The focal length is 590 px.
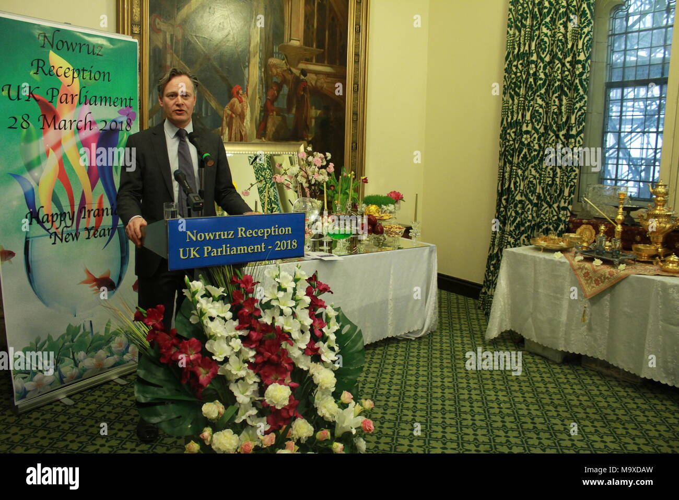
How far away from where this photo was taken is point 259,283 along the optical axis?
1974 mm

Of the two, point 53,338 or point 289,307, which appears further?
point 53,338

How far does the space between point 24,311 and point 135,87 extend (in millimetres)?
1596

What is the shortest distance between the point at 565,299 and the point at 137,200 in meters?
3.00

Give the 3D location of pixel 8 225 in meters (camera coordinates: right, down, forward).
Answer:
(-1.88, -0.14, 3.36)

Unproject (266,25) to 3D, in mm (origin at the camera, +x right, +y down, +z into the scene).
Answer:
(-659, -2015, 5312)

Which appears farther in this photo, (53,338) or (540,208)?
(540,208)

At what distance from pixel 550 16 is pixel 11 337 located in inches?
191

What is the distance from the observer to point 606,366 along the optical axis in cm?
421

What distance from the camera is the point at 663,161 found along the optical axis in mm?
4555

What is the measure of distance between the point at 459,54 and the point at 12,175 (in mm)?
4634

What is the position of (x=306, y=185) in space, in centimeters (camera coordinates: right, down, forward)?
(-27, -53, 486)

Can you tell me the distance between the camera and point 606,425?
11.1 feet

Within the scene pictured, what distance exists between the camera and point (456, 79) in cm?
638

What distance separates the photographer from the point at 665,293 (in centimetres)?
364

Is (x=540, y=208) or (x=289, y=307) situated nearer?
(x=289, y=307)

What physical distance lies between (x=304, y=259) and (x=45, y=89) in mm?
1881

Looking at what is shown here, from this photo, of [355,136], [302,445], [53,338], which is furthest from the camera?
[355,136]

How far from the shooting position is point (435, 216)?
6.82 metres

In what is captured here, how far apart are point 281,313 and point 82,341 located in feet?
8.04

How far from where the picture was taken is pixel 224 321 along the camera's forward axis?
171 centimetres

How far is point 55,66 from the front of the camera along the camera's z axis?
138 inches

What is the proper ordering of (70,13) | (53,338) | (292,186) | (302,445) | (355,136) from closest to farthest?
(302,445) → (53,338) → (70,13) → (292,186) → (355,136)
